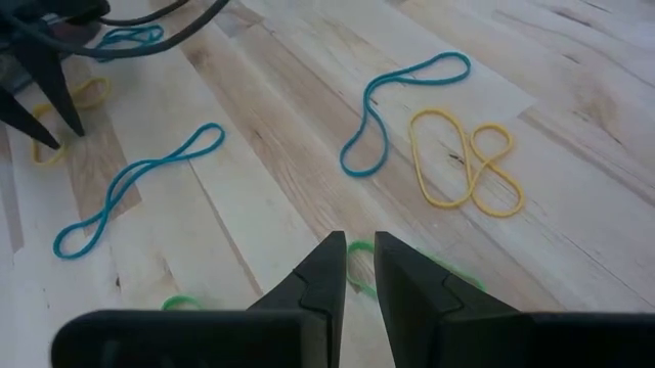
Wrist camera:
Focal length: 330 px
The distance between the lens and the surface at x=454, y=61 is 0.253 m.
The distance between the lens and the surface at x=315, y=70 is 0.277 m.
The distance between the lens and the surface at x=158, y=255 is 0.219 m.
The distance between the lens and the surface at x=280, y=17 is 0.320 m.
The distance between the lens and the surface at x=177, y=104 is 0.287 m.
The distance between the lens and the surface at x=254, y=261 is 0.205 m.
